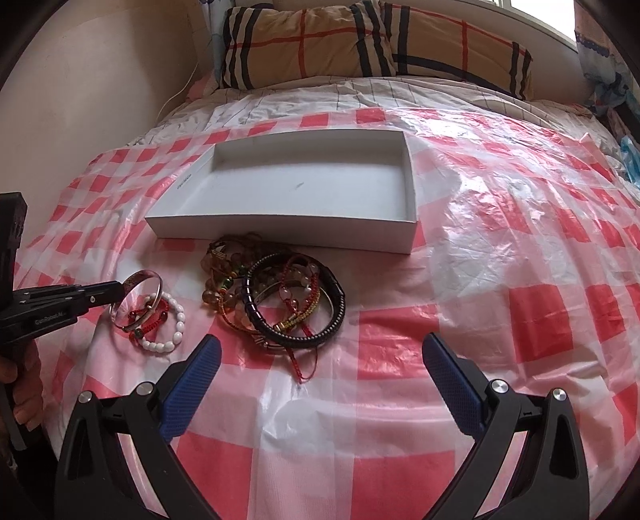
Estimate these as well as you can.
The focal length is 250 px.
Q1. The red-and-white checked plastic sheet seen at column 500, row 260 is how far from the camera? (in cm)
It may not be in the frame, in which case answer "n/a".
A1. 15.4 cm

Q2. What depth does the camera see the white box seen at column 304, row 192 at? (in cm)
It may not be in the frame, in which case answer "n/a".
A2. 26.6 cm

